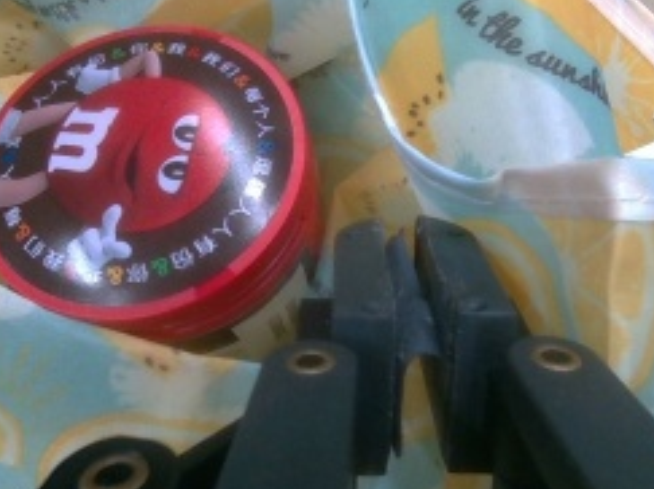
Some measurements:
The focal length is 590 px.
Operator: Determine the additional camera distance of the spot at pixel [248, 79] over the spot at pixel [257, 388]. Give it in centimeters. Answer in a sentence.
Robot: Behind the spot at pixel [257, 388], at a greater camera distance, sits the spot at pixel [248, 79], by 4.6 cm.
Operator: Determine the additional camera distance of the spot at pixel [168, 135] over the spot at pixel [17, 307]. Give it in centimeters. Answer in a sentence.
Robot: Behind the spot at pixel [17, 307], at a greater camera distance, sits the spot at pixel [168, 135], by 2.1 cm.
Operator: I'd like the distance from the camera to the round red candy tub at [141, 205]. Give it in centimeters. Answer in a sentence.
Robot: The round red candy tub at [141, 205] appears at a camera distance of 10.3 cm.
